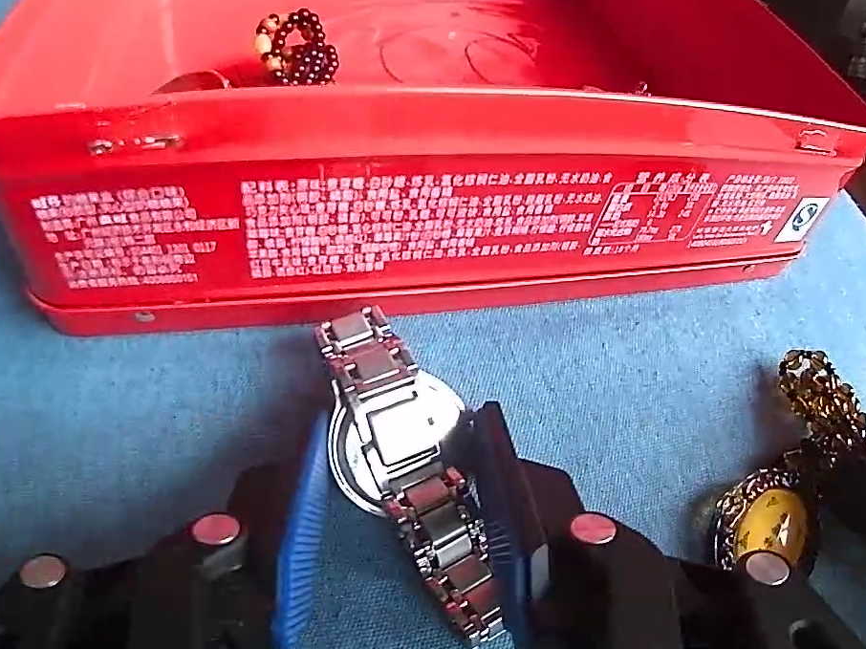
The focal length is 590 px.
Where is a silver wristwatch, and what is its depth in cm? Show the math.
Position in the image: (394, 417)
Endpoints: (343, 491), (458, 470)
Apparent size = √((458 - 343)² + (491 - 470)²) = 117 px
Actual size ≈ 2.4 cm
Depth = focal length × actual size / apparent size = 590 × 2.4 / 117 = 12.1 cm
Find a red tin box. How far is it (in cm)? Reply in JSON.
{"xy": [485, 153], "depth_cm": 11.2}
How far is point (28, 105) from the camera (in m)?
0.12
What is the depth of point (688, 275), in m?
0.16
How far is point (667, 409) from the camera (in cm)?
14.0
